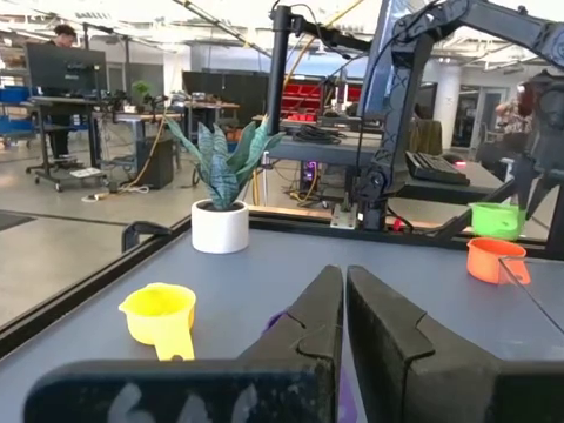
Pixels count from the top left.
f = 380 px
Measured from the camera, the point at x=394, y=72 is 27.0 inches away.
The distance from the camera to the point at x=213, y=348 is 15.9 inches.
The distance from the camera to the point at x=454, y=116 is 161.9 inches.
Comparing the point at x=483, y=272 with the point at x=17, y=93, the nearer to the camera is the point at x=483, y=272.
